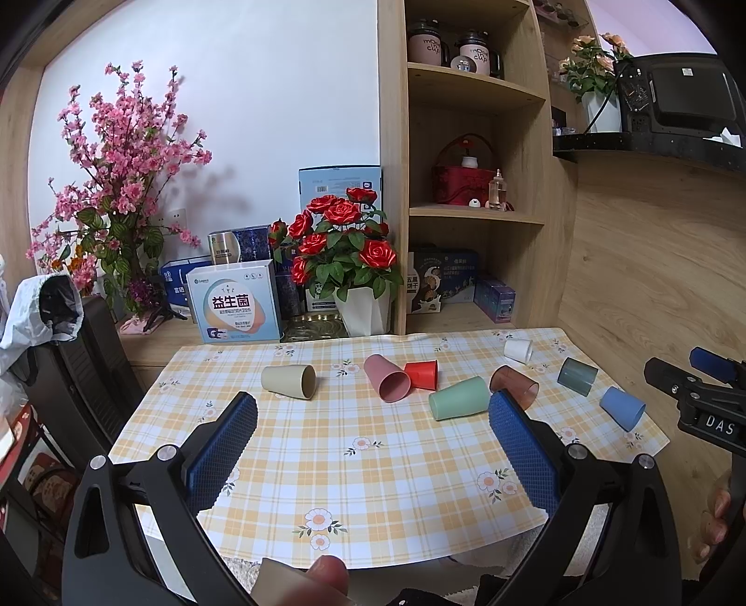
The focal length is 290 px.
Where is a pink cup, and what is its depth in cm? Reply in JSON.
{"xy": [376, 371], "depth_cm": 57.2}
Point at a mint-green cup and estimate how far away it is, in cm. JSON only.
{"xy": [465, 398], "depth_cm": 48.9}
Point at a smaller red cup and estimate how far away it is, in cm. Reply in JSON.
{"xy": [423, 373], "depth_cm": 57.3}
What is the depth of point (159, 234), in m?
0.855
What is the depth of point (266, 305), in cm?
80.4
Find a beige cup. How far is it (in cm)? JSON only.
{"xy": [293, 379], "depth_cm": 54.0}
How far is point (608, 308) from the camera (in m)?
0.581
